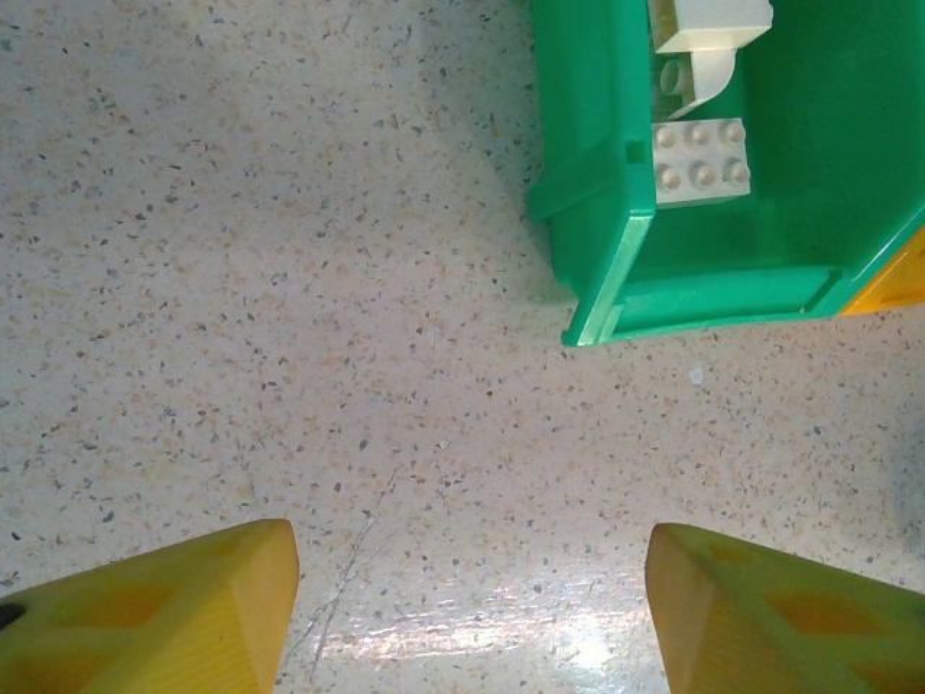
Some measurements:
- For the fingertips to meet the green container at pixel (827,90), what sideways, vertical and forward/back shift is required? I need it in centimetres. Digits only. Positive means right and up and forward.
= [13.6, 6.3, 17.0]
- Does the white lego at pixel (701,165) appear on the left or right relative to the tool tip?
= right
- As seen by the hand camera, should the hand move up or down to line up on the white lego at pixel (701,165)?
= up
- Teleop check — nudging the hand 40 centimetres forward, would it still be short of the white lego at pixel (701,165)? Answer yes or no.
= No.
